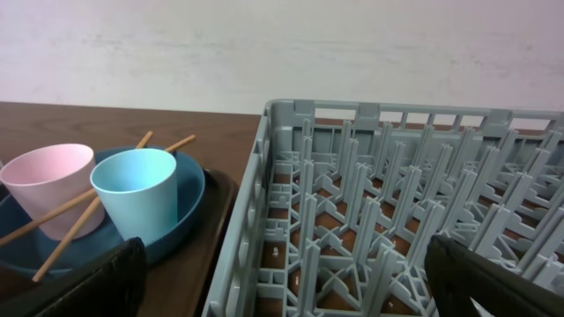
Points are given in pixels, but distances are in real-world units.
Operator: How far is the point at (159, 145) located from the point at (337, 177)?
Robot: About 30.9 centimeters
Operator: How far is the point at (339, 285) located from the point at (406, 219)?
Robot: About 11.4 centimeters
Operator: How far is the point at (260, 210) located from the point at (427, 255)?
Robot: About 19.8 centimeters
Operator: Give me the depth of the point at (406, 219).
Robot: About 31.0 centimeters
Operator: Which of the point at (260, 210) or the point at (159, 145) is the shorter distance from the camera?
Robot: The point at (260, 210)
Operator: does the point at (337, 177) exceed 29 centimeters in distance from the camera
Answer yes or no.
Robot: Yes
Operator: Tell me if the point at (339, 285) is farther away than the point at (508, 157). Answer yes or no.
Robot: No
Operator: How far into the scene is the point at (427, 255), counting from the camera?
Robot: About 9.5 centimeters
